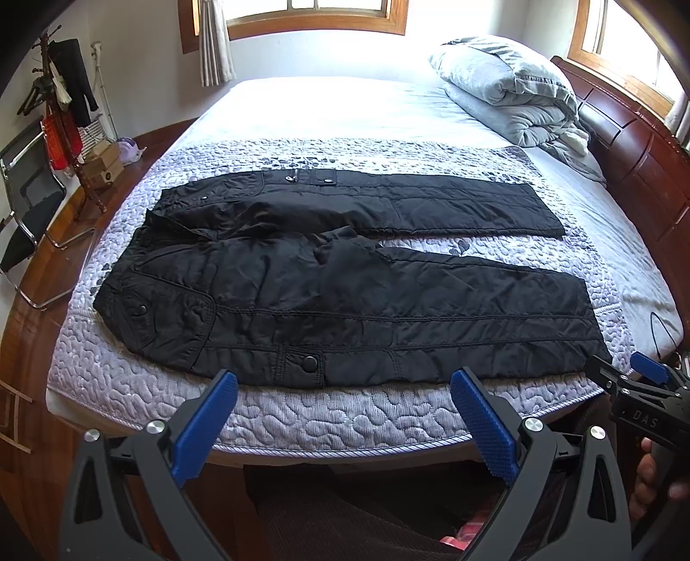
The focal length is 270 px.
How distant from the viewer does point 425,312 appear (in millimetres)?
379

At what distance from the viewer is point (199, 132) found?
30.49 inches

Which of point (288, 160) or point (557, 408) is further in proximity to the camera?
point (288, 160)

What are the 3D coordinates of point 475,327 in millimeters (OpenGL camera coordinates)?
(198, -55, -363)

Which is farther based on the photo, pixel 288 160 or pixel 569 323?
pixel 288 160

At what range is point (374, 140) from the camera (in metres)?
0.715

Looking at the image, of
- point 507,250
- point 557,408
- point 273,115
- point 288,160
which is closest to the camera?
point 557,408

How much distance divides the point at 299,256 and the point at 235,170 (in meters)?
0.382

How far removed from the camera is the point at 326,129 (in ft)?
2.470

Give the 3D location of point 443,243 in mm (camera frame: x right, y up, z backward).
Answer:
(185, 90, -466)

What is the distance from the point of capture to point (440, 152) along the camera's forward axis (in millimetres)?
696

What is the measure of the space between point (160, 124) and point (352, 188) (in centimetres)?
218.8

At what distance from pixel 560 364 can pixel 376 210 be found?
0.433 meters

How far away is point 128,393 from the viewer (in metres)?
0.285

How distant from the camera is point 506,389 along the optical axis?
12.45 inches

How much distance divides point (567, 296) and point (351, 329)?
43.2 centimetres

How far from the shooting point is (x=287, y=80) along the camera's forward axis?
1.080 m
